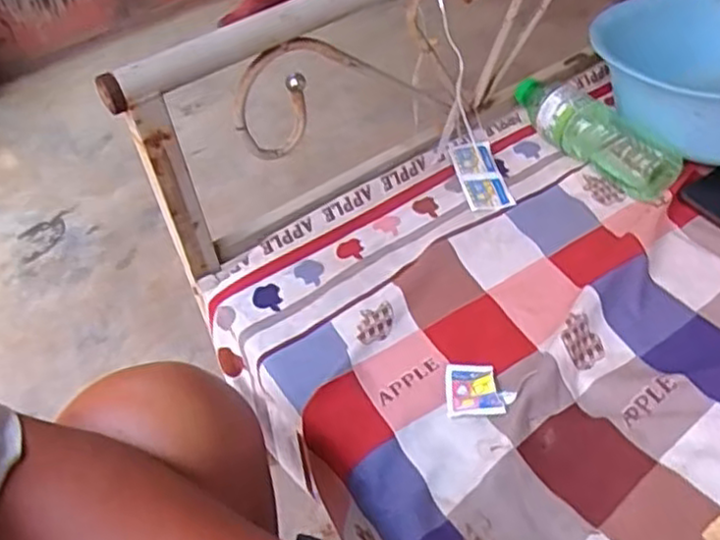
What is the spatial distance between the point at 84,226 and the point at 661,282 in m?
0.980

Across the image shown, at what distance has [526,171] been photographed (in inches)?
30.05

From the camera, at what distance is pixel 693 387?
0.540 meters

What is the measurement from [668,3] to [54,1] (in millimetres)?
1249

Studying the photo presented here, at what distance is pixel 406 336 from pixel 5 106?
45.57 inches

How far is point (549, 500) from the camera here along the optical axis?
0.493 m

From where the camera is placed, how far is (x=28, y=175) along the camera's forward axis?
1383 millimetres

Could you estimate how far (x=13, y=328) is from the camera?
1091mm

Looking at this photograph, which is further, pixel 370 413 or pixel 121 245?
pixel 121 245

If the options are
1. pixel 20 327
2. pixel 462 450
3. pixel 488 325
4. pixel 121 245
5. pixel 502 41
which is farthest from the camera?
pixel 121 245

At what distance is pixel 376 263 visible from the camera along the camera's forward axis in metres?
0.681

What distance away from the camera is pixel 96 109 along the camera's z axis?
1.348 m

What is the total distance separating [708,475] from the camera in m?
0.496

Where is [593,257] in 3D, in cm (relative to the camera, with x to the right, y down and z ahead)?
(21.4, -1.1, 64.5)

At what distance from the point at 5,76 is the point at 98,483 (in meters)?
1.440

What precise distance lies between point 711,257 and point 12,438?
58.3cm

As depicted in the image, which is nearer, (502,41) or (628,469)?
(628,469)

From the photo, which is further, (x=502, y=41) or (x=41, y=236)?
(x=41, y=236)

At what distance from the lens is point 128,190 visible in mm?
1329

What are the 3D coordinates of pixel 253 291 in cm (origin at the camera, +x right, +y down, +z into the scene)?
(-10.0, 2.0, 66.6)

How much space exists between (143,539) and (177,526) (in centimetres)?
1.5

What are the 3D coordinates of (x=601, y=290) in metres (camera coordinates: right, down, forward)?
(0.209, 0.017, 0.610)

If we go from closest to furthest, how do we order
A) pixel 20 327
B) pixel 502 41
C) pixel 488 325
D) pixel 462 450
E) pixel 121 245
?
1. pixel 462 450
2. pixel 488 325
3. pixel 502 41
4. pixel 20 327
5. pixel 121 245
